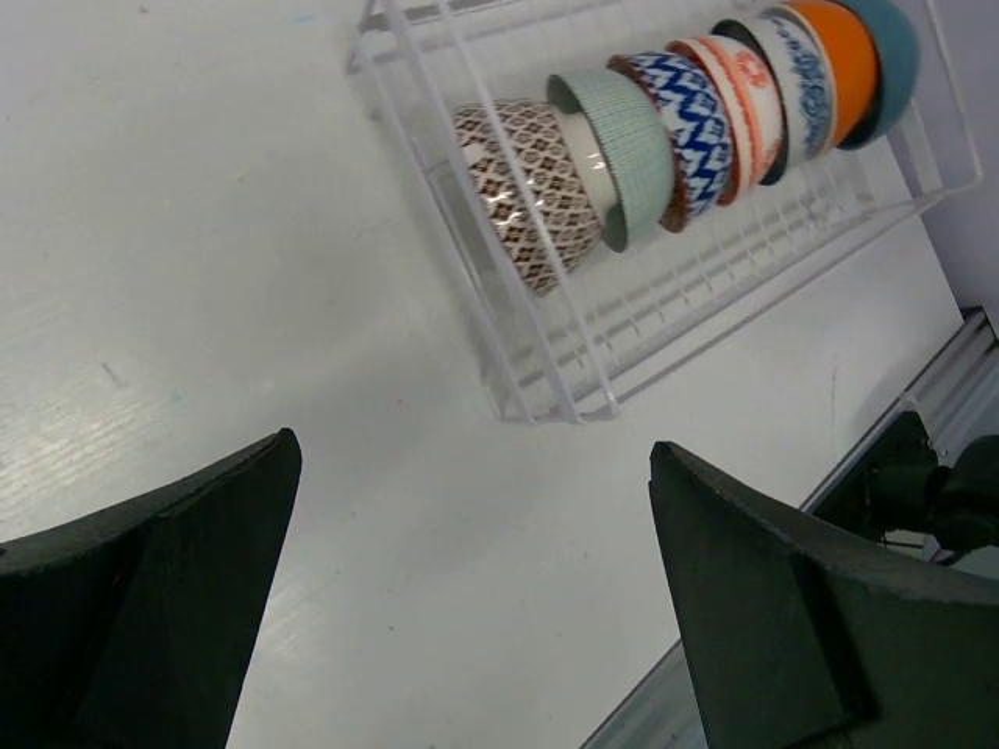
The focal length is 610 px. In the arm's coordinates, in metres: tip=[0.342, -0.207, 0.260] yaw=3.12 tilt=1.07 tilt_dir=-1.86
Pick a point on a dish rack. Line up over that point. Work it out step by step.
Dish rack: at (632, 344)
Spot straight below the gripper: (312, 451)
Gap right in the image ≈ 0.238 m
Gap up in the image ≈ 0.088 m
Image right, in the arm's axes = (cos(yaw), sin(yaw)) = (cos(3.12), sin(3.12)) = (-1.000, 0.022)
Image up, in the arm's axes = (-sin(yaw), cos(yaw)) = (-0.022, -1.000)
Move = gap right · image right + gap up · image up = 0.238 · (-1.000, 0.022) + 0.088 · (-0.022, -1.000) = (-0.240, -0.083) m
New position = tip + move = (0.342, -0.207) + (-0.240, -0.083) = (0.102, -0.290) m
Length of the move = √((-0.240)² + (-0.083)²) = 0.254 m
Lined up to begin with (within 0.02 m)? 0.254 ≥ 0.02, so no
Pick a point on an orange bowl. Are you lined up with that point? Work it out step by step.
Orange bowl: at (837, 30)
Spot straight below the gripper: (312, 451)
Gap right in the image ≈ 0.304 m
Gap up in the image ≈ 0.287 m
Image right, in the arm's axes = (cos(yaw), sin(yaw)) = (cos(3.12), sin(3.12)) = (-1.000, 0.022)
Image up, in the arm's axes = (-sin(yaw), cos(yaw)) = (-0.022, -1.000)
Move = gap right · image right + gap up · image up = 0.304 · (-1.000, 0.022) + 0.287 · (-0.022, -1.000) = (-0.310, -0.280) m
New position = tip + move = (0.342, -0.207) + (-0.310, -0.280) = (0.032, -0.487) m
Length of the move = √((-0.310)² + (-0.280)²) = 0.418 m
Lined up (within 0.02 m)? 0.418 ≥ 0.02, so no
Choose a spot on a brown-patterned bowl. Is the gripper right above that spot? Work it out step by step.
Brown-patterned bowl: at (533, 131)
Spot straight below the gripper: (312, 451)
Gap right in the image ≈ 0.077 m
Gap up in the image ≈ 0.159 m
Image right, in the arm's axes = (cos(yaw), sin(yaw)) = (cos(3.12), sin(3.12)) = (-1.000, 0.022)
Image up, in the arm's axes = (-sin(yaw), cos(yaw)) = (-0.022, -1.000)
Move = gap right · image right + gap up · image up = 0.077 · (-1.000, 0.022) + 0.159 · (-0.022, -1.000) = (-0.080, -0.157) m
New position = tip + move = (0.342, -0.207) + (-0.080, -0.157) = (0.262, -0.364) m
Length of the move = √((-0.080)² + (-0.157)²) = 0.176 m
Lined up (within 0.02 m)? 0.176 ≥ 0.02, so no
